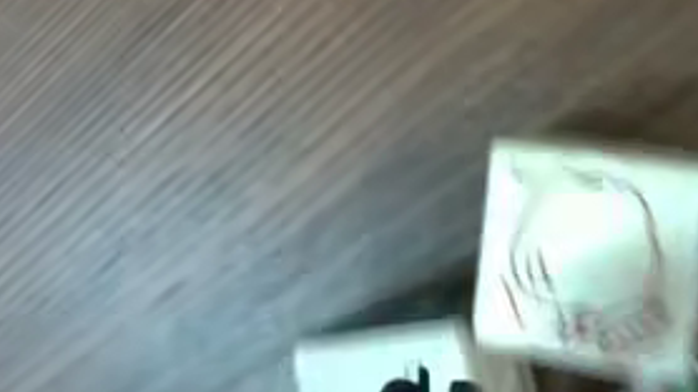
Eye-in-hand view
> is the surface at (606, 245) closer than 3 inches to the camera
nope
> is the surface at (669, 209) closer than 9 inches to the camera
yep
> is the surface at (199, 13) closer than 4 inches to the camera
nope
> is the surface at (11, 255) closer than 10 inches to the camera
yep
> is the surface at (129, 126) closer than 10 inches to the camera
yep
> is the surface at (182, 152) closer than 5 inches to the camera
nope
